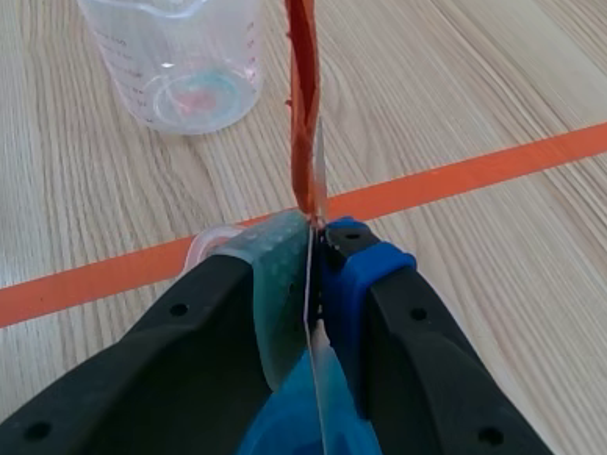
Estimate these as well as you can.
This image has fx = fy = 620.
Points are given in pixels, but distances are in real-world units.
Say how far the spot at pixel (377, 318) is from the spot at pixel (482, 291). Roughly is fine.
My estimate is 19 centimeters.
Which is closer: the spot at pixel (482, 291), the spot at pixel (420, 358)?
It looks like the spot at pixel (420, 358) is nearer.
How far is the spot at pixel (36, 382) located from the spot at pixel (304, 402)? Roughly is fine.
They're about 11 centimeters apart.
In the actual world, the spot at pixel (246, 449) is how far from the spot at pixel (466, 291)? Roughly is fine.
Approximately 12 centimeters.
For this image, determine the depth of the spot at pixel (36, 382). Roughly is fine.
That's 26 centimeters.
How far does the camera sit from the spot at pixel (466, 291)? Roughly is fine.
I'd say 27 centimeters.
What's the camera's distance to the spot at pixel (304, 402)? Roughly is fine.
Somewhere near 23 centimeters.
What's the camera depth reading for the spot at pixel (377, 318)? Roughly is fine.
The camera is 9 centimeters from the spot at pixel (377, 318).
